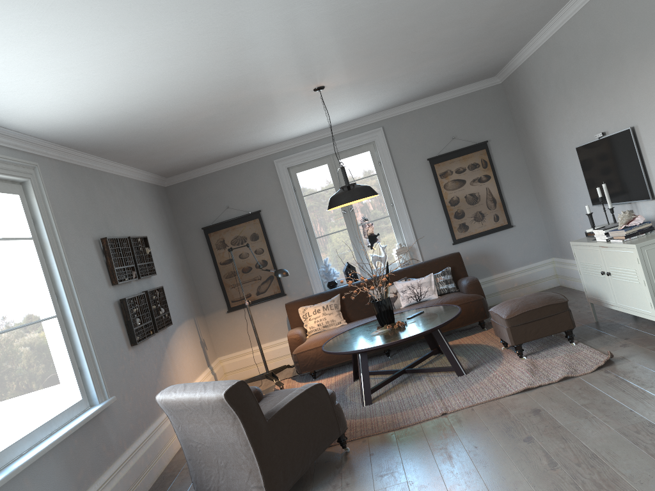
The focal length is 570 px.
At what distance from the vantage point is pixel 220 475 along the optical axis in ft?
11.5

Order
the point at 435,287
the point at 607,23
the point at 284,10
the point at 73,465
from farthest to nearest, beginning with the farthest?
1. the point at 435,287
2. the point at 607,23
3. the point at 73,465
4. the point at 284,10

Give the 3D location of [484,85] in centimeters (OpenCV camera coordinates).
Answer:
(197, -196, 712)

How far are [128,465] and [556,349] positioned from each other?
343cm

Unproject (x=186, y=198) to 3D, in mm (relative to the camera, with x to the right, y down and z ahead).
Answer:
(-1807, -555, 7266)

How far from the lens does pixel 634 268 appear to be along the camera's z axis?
4.09 m

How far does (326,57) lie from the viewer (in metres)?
4.28

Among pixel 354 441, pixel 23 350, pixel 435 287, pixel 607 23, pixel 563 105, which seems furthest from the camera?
pixel 23 350

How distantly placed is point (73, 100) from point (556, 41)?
4285 millimetres

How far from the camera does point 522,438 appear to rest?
10.7 ft

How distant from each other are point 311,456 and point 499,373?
5.75ft

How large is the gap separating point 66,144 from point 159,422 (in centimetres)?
245

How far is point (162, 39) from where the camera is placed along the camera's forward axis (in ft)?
10.2

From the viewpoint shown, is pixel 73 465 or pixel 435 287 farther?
pixel 435 287

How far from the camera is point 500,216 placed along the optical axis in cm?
713

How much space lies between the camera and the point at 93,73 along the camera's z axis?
3.29 m

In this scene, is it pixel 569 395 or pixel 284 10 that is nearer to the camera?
pixel 284 10

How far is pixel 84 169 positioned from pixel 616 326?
478 centimetres

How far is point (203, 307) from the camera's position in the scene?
7287mm

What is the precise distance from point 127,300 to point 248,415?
6.88ft

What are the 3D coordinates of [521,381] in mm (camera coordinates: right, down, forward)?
(1403, 1009, 4100)

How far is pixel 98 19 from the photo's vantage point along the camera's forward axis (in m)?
2.68

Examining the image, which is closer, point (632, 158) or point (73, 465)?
point (73, 465)
